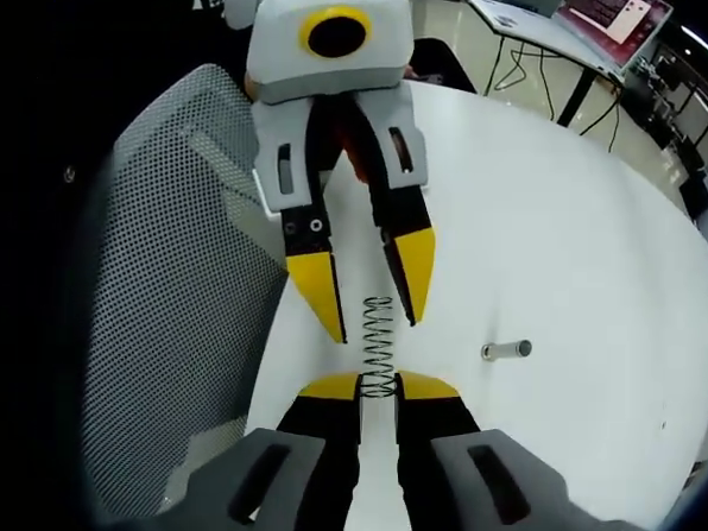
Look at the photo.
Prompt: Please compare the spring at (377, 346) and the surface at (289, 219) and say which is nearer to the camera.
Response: surface at (289, 219)

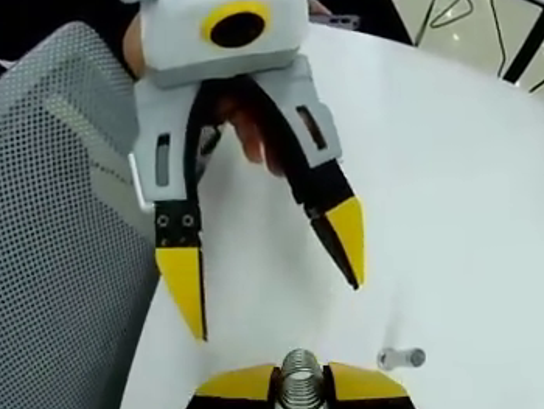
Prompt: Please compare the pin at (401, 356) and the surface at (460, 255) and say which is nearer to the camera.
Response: pin at (401, 356)

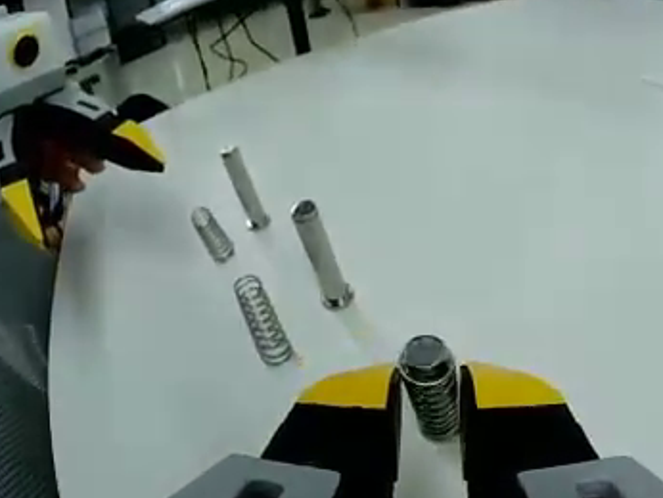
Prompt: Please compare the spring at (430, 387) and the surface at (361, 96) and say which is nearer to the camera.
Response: spring at (430, 387)

